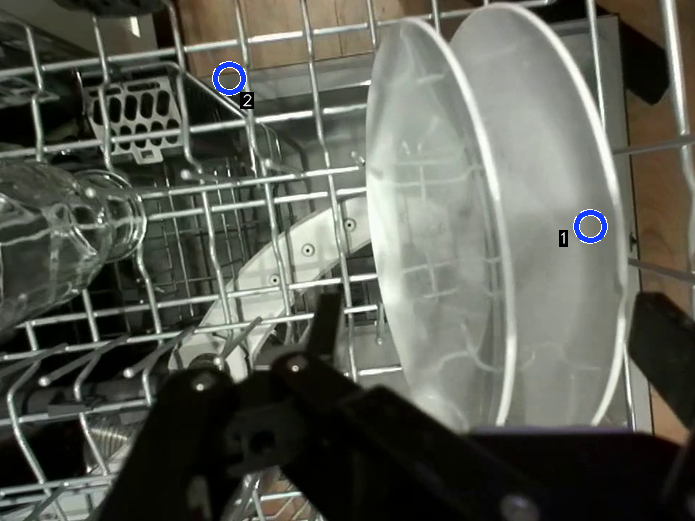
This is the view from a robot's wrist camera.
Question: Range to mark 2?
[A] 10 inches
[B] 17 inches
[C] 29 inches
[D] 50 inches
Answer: C

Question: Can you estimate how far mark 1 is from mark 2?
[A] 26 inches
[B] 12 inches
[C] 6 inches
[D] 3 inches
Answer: A

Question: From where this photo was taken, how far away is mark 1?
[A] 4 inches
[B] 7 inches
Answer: B

